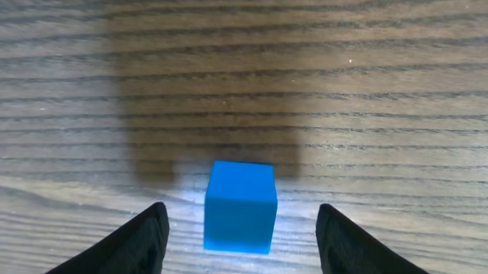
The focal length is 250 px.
- Where does the blue cube near (240,205) sit relative to the end effector, in its frame, along all three axes in metres?
= left by 0.001; up by 0.010; back by 0.005
